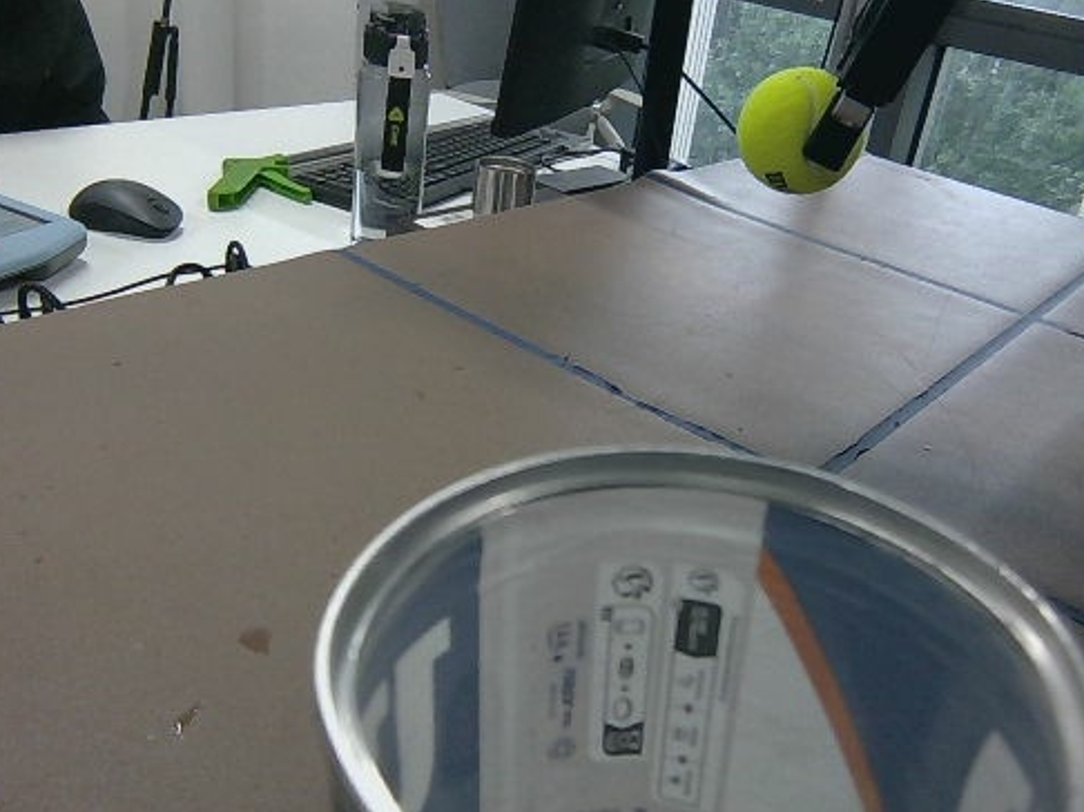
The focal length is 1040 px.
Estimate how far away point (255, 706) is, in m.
0.367
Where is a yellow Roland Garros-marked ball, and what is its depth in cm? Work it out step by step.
Pixel: (781, 110)
Opposite edges: (766, 78), (826, 185)
Span in the image = √((826 - 766)² + (185 - 78)²) = 123 px
Actual span ≈ 5.8 cm
Distance = focal length × actual span / span in the image = 1040 × 5.8 / 123 = 49.0 cm
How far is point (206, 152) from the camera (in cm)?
125.0
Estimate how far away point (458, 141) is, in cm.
139.8
